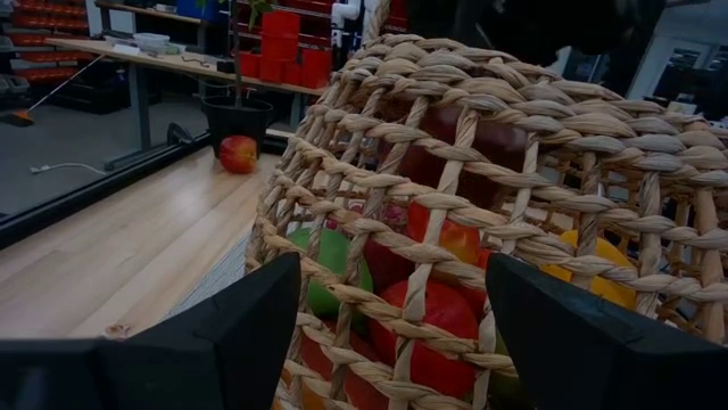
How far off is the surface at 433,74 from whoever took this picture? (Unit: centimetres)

approximately 16.2 centimetres

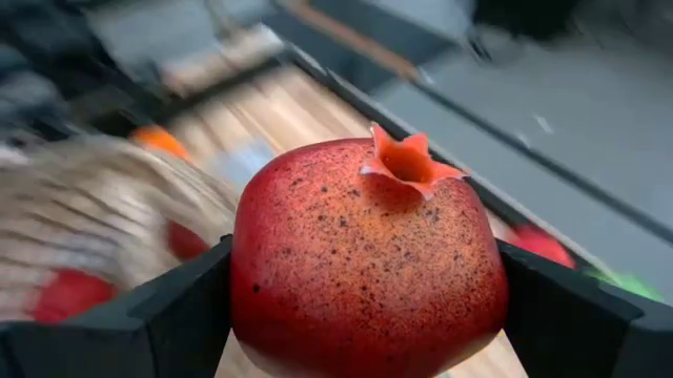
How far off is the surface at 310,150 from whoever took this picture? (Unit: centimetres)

approximately 9.1 centimetres

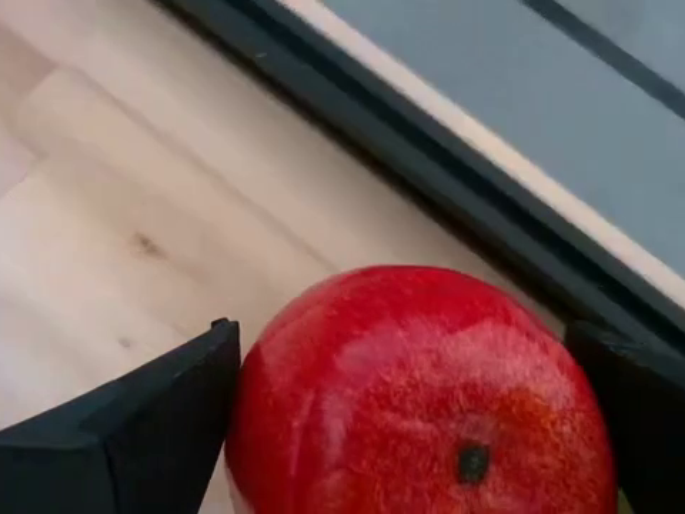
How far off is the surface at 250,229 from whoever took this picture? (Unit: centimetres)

approximately 15.3 centimetres

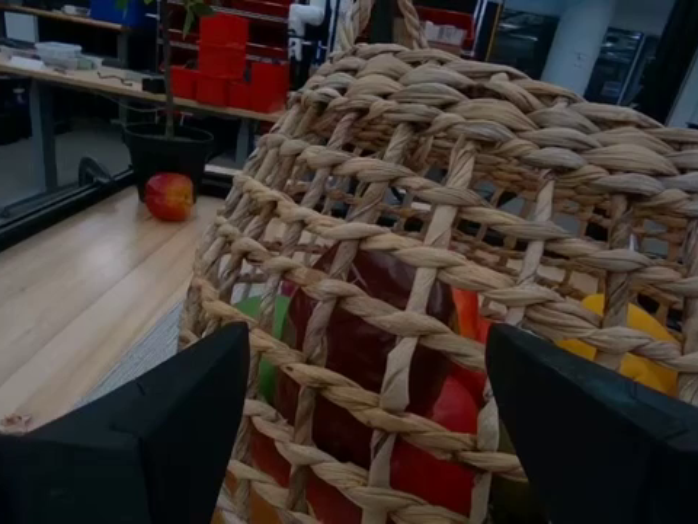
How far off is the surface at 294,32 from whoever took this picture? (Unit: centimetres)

approximately 232.8 centimetres

